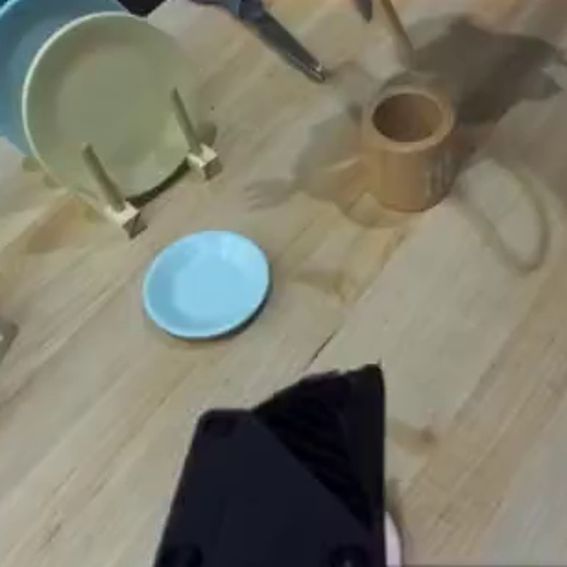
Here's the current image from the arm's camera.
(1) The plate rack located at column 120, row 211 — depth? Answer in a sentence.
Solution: I'd estimate 44.5 cm.
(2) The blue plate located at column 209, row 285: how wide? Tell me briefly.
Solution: The blue plate located at column 209, row 285: about 8.1 cm.
